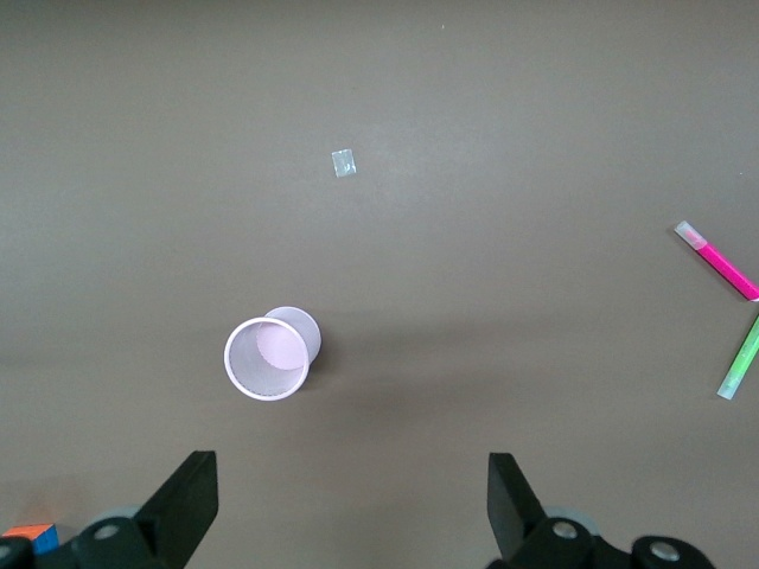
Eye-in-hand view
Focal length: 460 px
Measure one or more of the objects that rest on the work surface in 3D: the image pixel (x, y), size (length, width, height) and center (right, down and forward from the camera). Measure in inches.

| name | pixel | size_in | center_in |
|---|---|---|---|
| white cup | [269, 357] | [3.5, 3.5, 3.9] | [-4.4, 2.8, 20.6] |

